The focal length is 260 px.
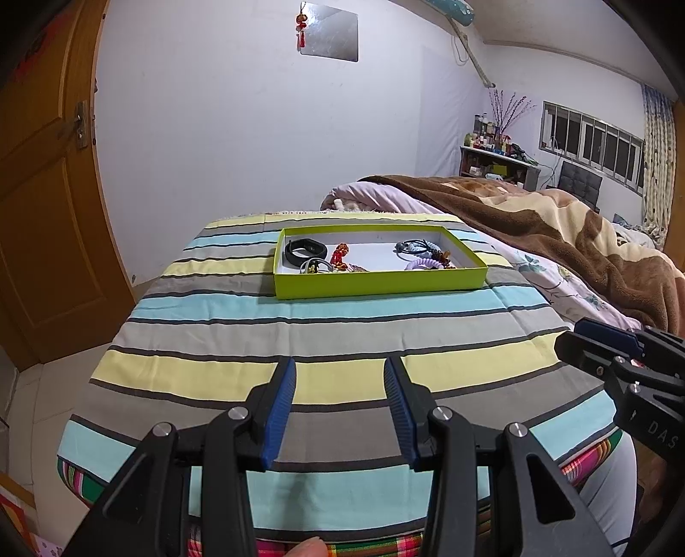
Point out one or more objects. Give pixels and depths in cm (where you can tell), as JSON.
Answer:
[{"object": "brown blanket", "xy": [535, 232], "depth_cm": 64.1}, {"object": "wooden door", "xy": [47, 206]}, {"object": "black band", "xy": [306, 250]}, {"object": "lilac coil hair tie", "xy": [422, 264]}, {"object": "striped cloth", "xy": [326, 339], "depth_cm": 25.2}, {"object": "shallow lime-green box", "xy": [377, 285], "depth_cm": 30.4}]

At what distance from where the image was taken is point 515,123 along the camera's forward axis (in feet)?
5.713

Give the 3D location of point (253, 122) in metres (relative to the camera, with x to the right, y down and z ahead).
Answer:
(-0.426, -0.864, 1.069)

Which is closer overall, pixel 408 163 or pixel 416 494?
pixel 416 494

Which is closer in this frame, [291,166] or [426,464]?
[426,464]

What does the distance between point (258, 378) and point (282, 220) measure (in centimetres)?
38.5

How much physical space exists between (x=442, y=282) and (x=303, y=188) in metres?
1.308

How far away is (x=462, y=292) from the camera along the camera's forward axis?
1.053ft

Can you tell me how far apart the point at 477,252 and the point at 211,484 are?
1.558 ft

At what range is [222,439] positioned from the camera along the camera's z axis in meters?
0.063

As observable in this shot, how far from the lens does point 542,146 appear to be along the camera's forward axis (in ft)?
5.399

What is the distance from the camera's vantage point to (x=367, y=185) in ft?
2.608

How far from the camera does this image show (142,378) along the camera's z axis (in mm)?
192

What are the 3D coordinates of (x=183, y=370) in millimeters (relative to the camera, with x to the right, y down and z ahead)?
(-144, 71, 208)

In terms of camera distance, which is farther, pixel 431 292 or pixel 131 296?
pixel 131 296

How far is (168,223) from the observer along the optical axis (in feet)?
3.565

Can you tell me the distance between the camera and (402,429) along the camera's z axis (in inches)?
3.17

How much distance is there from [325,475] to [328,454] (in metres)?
0.017
